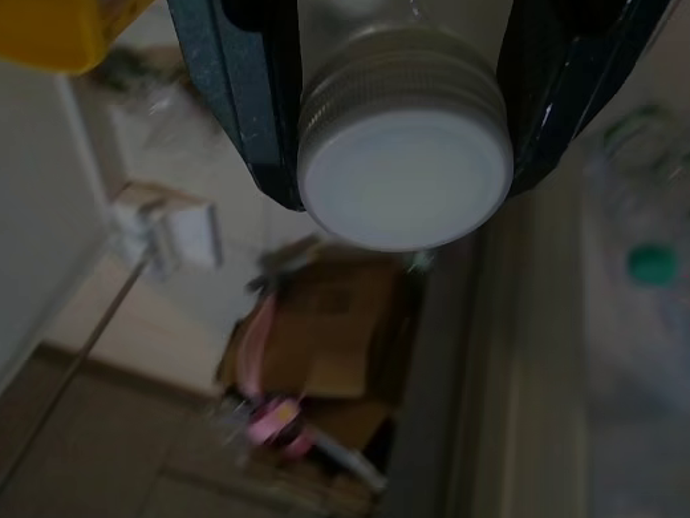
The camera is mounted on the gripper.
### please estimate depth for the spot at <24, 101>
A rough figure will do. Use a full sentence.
In this image, the depth of the spot at <24, 101> is roughly 92 centimeters.

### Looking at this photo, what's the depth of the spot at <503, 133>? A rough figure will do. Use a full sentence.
The distance from the camera to the spot at <503, 133> comes out to 8 centimeters.

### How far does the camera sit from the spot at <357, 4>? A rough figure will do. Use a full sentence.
The spot at <357, 4> lies at roughly 8 centimeters from the camera.

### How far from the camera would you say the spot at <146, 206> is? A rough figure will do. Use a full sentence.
Seen from the camera, the spot at <146, 206> lies at a depth of 125 centimeters.

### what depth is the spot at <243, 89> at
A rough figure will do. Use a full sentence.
The spot at <243, 89> has a depth from the camera of 7 centimeters.

